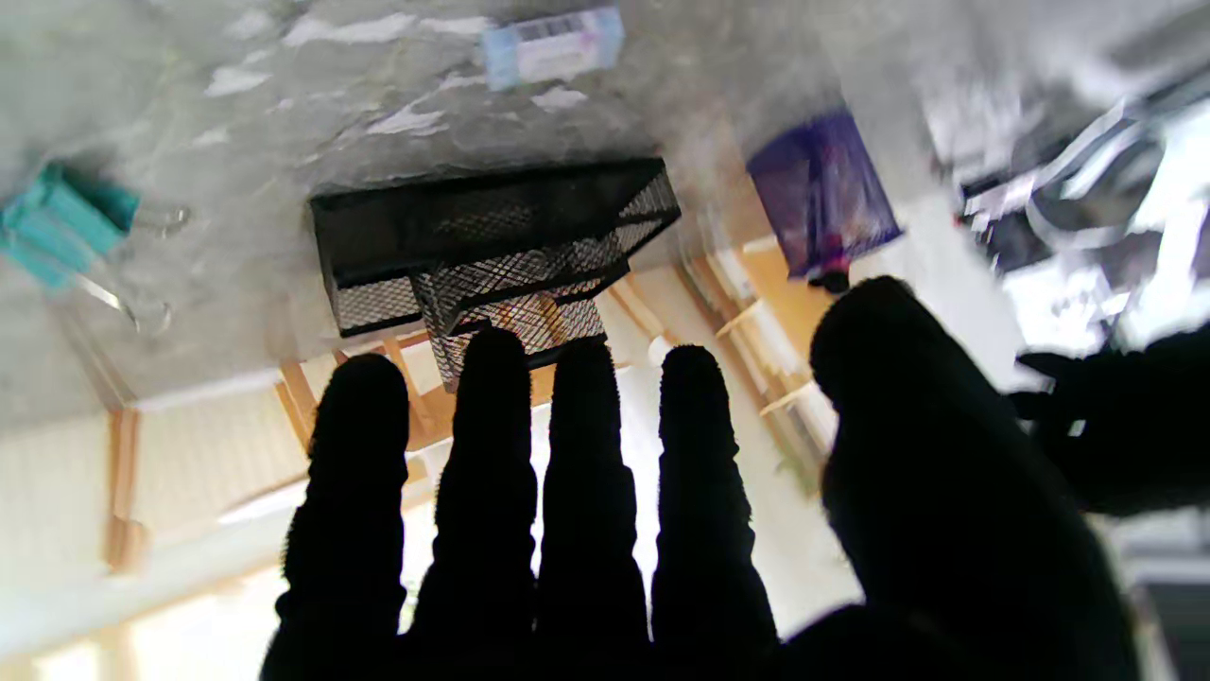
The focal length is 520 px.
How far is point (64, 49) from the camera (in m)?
0.129
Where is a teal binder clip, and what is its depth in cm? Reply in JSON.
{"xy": [56, 223], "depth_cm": 17.4}
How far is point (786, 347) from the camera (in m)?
0.693
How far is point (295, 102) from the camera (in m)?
0.176
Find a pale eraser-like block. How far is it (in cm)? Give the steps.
Position in the image: (554, 46)
Edge pixels: (483, 63), (623, 35)
Size in pixels = sqrt((623 - 483)**2 + (63 - 35)**2) = 143 px
True size ~ 5.6 cm
Distance = focal length * true size / size in pixels = 520 * 5.6 / 143 = 20.4 cm
